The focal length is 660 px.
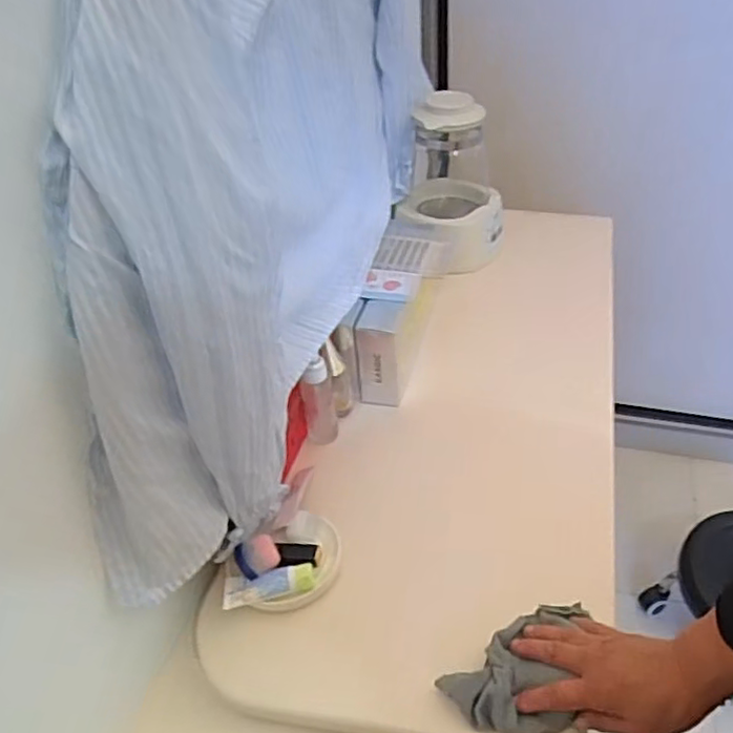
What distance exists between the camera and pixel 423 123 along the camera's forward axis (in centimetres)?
102.8

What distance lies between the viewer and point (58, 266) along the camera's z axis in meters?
0.46

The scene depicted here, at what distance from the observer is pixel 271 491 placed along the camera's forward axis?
0.66m

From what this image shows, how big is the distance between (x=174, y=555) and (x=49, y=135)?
13.00 inches

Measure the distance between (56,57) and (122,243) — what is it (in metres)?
0.11

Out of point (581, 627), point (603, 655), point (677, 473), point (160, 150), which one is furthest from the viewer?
point (677, 473)

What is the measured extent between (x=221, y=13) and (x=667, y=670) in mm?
590

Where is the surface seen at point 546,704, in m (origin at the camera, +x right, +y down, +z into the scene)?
(0.151, 0.279, 0.529)

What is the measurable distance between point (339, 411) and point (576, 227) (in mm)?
687

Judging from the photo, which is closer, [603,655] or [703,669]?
[703,669]

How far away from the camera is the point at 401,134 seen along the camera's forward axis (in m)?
1.04

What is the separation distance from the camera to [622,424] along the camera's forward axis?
5.591 ft

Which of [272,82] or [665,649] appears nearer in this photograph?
[665,649]

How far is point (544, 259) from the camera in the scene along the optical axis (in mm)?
1260

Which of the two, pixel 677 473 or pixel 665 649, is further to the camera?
pixel 677 473

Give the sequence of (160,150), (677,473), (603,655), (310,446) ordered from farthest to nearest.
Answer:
(677,473) → (310,446) → (603,655) → (160,150)

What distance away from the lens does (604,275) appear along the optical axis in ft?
4.23

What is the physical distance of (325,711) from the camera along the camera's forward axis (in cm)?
57.7

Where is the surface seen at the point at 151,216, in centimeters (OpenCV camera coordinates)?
(-13.5, -9.8, 46.5)

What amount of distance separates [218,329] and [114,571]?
21.5cm

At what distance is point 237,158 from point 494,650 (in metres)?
0.46

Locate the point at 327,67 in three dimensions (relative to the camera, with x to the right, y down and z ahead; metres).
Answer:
(-0.037, -0.326, 0.743)

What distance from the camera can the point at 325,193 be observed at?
771mm
